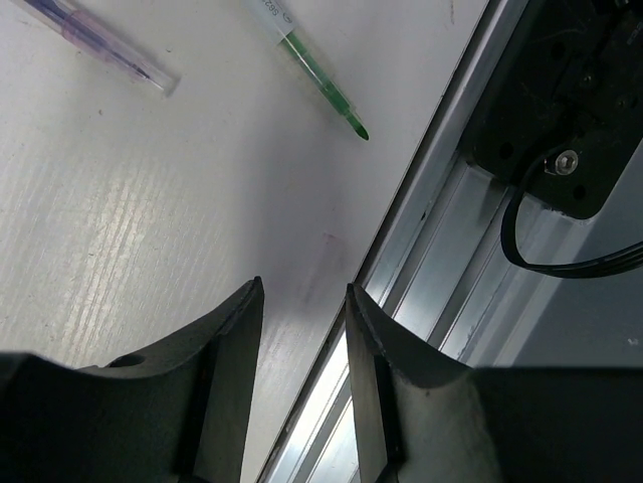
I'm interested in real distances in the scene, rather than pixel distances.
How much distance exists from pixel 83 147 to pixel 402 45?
0.12 meters

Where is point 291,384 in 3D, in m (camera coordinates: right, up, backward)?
(-0.013, -0.062, -0.174)

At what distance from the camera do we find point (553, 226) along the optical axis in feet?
0.57

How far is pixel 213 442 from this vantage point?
0.272 ft

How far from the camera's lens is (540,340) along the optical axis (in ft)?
0.62

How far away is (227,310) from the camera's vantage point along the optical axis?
0.365ft

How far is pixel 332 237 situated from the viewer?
160mm

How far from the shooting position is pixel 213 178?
5.75 inches

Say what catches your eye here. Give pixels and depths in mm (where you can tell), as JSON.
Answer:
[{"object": "green pen", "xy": [322, 84], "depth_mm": 140}, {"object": "pale cap", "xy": [322, 268], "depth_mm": 163}, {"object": "clear-barrelled pen", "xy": [101, 42]}, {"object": "aluminium rail", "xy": [441, 231], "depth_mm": 166}]

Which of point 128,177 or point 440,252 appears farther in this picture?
point 440,252

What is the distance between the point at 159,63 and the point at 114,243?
66 mm

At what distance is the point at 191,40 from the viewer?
133 mm

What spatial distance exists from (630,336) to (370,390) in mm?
194

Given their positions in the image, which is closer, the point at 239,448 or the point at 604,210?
the point at 239,448

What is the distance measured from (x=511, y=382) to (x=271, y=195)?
0.13m

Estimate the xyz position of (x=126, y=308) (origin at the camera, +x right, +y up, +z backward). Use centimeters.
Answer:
(-7.6, -2.5, -15.3)

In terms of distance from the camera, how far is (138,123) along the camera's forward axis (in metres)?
0.14

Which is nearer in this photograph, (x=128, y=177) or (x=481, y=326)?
(x=128, y=177)
